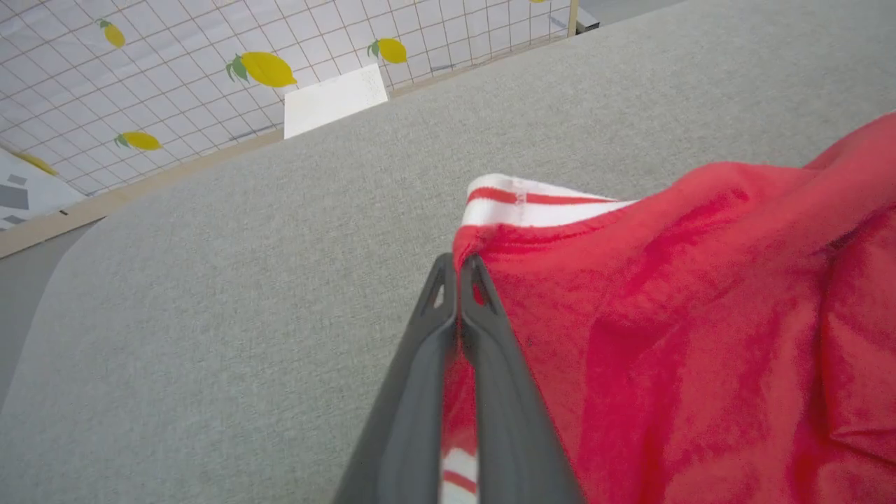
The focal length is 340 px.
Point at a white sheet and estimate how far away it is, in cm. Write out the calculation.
Position in the image: (335, 99)
Endpoints: (284, 117), (382, 80)
Size in pixels = √((382 - 284)² + (117 - 80)²) = 105 px
Real size ≈ 21.9 cm
Distance from the camera = focal length · real size / size in pixels = 340 · 21.9 / 105 = 70.9 cm
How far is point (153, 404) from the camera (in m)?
0.193
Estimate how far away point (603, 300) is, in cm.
15.0
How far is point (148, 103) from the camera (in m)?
0.664
